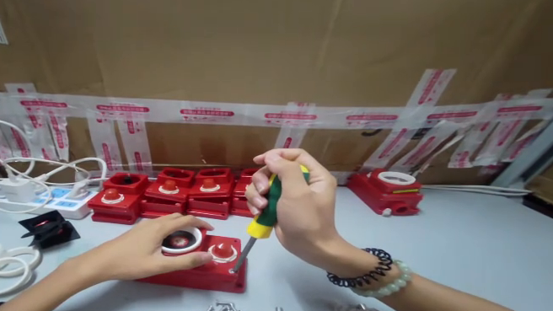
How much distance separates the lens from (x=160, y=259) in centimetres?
21.4

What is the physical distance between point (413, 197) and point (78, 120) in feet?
1.92

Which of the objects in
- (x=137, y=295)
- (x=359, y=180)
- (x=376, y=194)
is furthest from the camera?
(x=359, y=180)

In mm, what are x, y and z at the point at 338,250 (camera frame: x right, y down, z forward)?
(45, 93, 202)

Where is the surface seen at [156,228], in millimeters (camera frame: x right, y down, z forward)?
(-119, 96, 239)

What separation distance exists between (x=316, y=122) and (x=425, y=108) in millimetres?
168

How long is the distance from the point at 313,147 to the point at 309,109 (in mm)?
95

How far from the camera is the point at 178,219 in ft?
0.87

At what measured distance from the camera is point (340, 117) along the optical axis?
1.593ft

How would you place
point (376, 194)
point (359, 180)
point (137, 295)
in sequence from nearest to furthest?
1. point (137, 295)
2. point (376, 194)
3. point (359, 180)

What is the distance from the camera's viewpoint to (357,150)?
1.846 feet

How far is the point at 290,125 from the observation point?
18.43 inches

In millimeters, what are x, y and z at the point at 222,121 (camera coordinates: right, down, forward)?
(-88, -71, 437)

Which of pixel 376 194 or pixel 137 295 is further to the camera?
pixel 376 194

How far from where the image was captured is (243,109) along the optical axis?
436mm

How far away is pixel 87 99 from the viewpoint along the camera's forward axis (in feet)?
1.24

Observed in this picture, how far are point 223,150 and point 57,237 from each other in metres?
0.32

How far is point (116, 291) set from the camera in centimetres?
23.0

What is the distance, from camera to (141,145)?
1.445ft

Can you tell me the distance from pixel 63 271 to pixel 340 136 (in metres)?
0.48

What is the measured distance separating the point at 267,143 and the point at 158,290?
0.34 m
